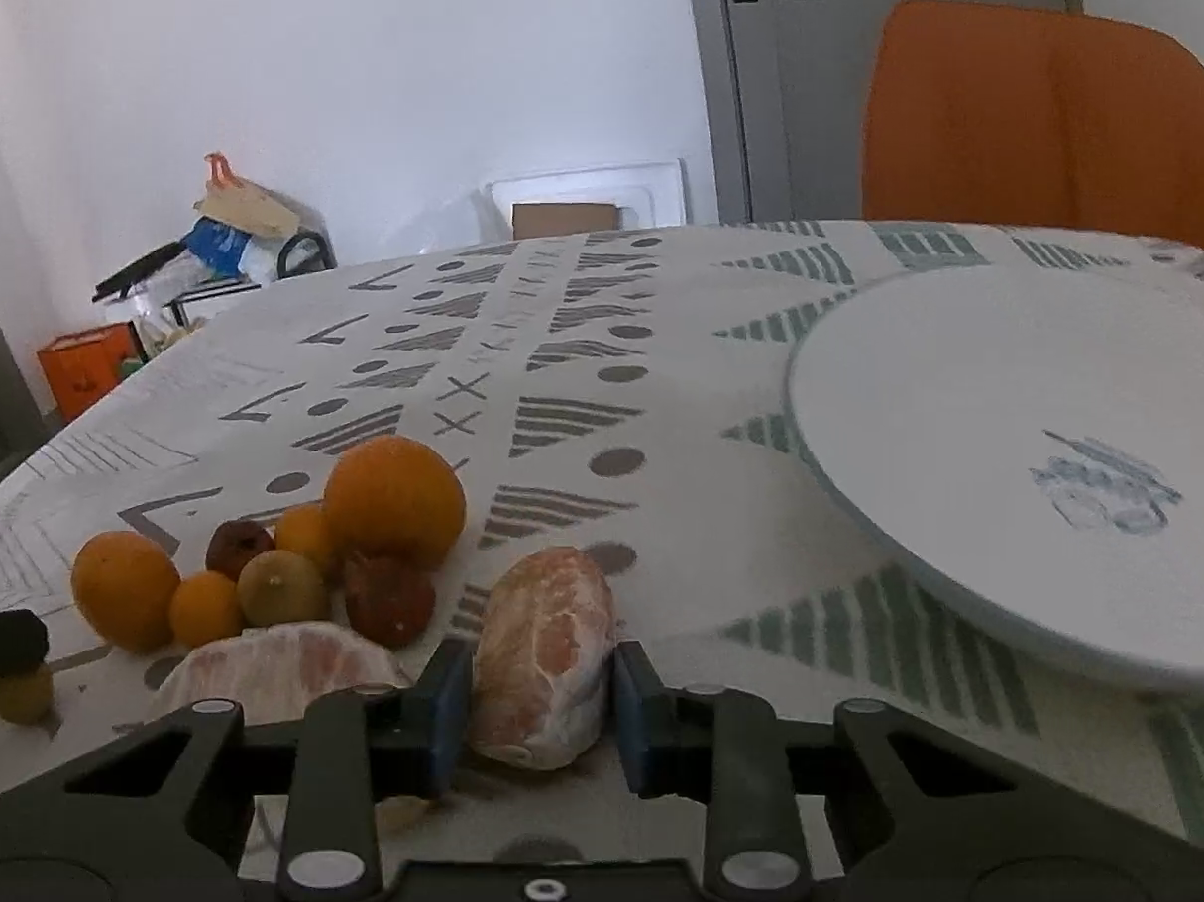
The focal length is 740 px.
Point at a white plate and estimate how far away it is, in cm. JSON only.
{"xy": [1082, 457], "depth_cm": 19.6}
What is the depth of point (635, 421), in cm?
26.2
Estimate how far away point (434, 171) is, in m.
1.679
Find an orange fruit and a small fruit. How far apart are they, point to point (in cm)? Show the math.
Orange fruit: at (394, 502), depth ≈ 20.0 cm
Small fruit: at (278, 587), depth ≈ 19.6 cm
Offset in the image plane ≈ 4.1 cm
Depth offset = 20.0 − 19.6 = 0.4 cm
Distance = √(offset in the image plane² + depth offset²) = √(4.1² + 0.4²) = 4.1 cm
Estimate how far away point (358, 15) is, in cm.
147.4
